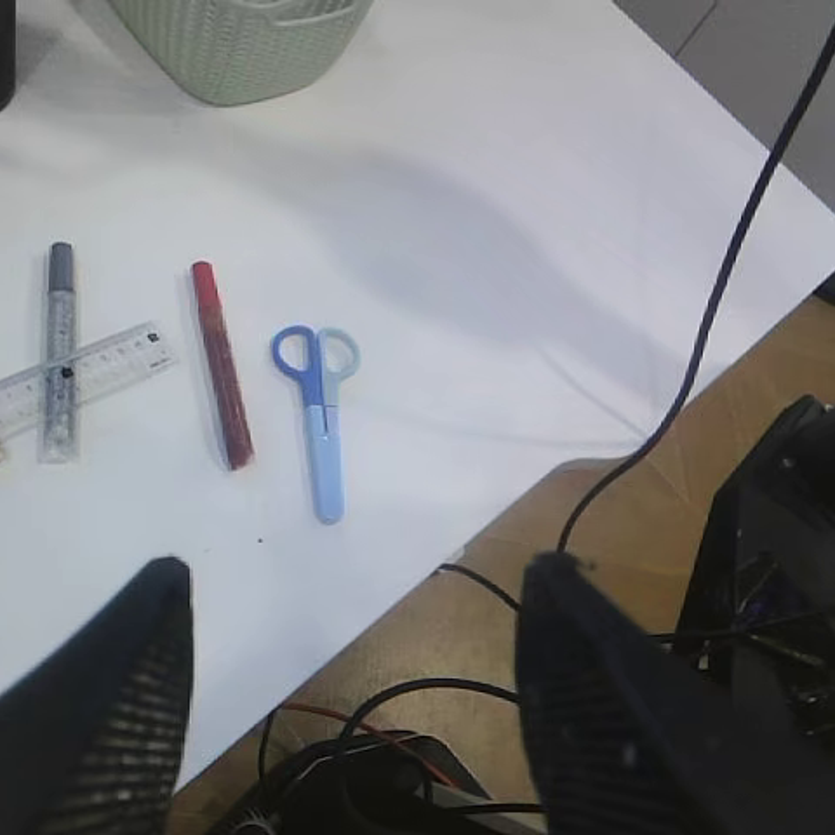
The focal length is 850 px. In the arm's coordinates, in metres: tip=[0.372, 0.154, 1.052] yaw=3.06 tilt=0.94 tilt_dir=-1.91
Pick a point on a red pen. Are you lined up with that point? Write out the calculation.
Red pen: pixel (220, 352)
Where the gripper would land if lowered vertically: (115, 795)
Offset right in the picture: about 0.025 m
Offset up in the picture: about 0.221 m
Picture right, in the arm's axes = (cos(yaw), sin(yaw)) = (cos(3.06), sin(3.06)) = (-0.997, 0.082)
Picture up, in the arm's axes = (-sin(yaw), cos(yaw)) = (-0.082, -0.997)
Move = offset right * picture right + offset up * picture up = 0.025 * (-0.997, 0.082) + 0.221 * (-0.082, -0.997) = (-0.043, -0.218) m
Goal = tip + move = (0.372, 0.154) + (-0.043, -0.218) = (0.329, -0.064) m
Distance to move = sqrt((-0.043)^2 + (-0.218)^2) = 0.222 m
Lined up (within 0.02 m)? 0.222 >= 0.02, so no
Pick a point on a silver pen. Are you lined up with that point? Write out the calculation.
Silver pen: pixel (60, 387)
Where the gripper would land if lowered vertically: (115, 795)
Offset right in the picture: about -0.054 m
Offset up in the picture: about 0.182 m
Picture right, in the arm's axes = (cos(yaw), sin(yaw)) = (cos(3.06), sin(3.06)) = (-0.997, 0.082)
Picture up, in the arm's axes = (-sin(yaw), cos(yaw)) = (-0.082, -0.997)
Move = offset right * picture right + offset up * picture up = -0.054 * (-0.997, 0.082) + 0.182 * (-0.082, -0.997) = (0.039, -0.186) m
Goal = tip + move = (0.372, 0.154) + (0.039, -0.186) = (0.411, -0.032) m
Distance to move = sqrt(0.039^2 + (-0.186)^2) = 0.190 m
Lined up (within 0.02 m)? 0.190 >= 0.02, so no
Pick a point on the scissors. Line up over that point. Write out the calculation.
Scissors: pixel (319, 381)
Where the gripper would land if lowered vertically: (115, 795)
Offset right in the picture: about 0.084 m
Offset up in the picture: about 0.216 m
Picture right, in the arm's axes = (cos(yaw), sin(yaw)) = (cos(3.06), sin(3.06)) = (-0.997, 0.082)
Picture up, in the arm's axes = (-sin(yaw), cos(yaw)) = (-0.082, -0.997)
Move = offset right * picture right + offset up * picture up = 0.084 * (-0.997, 0.082) + 0.216 * (-0.082, -0.997) = (-0.101, -0.208) m
Goal = tip + move = (0.372, 0.154) + (-0.101, -0.208) = (0.271, -0.054) m
Distance to move = sqrt((-0.101)^2 + (-0.208)^2) = 0.231 m
Lined up already (within 0.02 m)? 0.231 >= 0.02, so no
